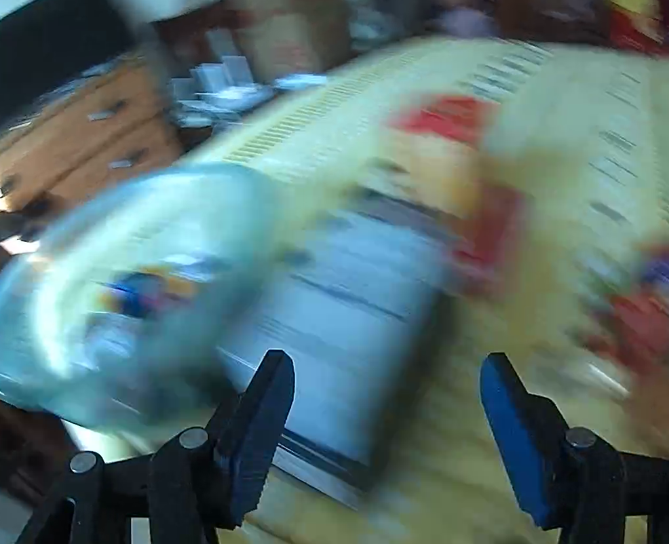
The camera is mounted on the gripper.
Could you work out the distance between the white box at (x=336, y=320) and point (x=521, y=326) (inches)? My estimate is 8.1 inches.
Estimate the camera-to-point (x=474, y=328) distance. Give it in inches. Maybe 13.5 inches.
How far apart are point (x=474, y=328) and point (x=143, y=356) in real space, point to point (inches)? Somewhere around 10.6 inches.
